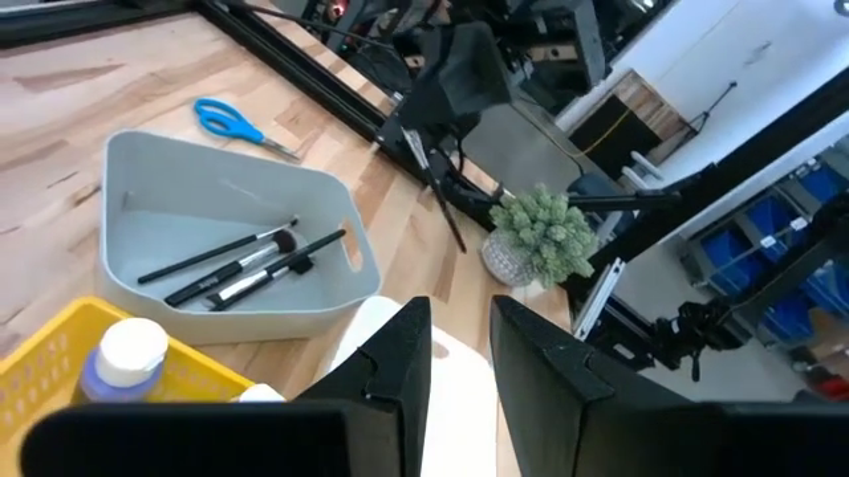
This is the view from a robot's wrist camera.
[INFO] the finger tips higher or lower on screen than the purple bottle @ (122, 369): higher
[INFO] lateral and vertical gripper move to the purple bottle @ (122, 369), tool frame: left by 149 mm, down by 65 mm
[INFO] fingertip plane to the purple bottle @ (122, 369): 66 mm
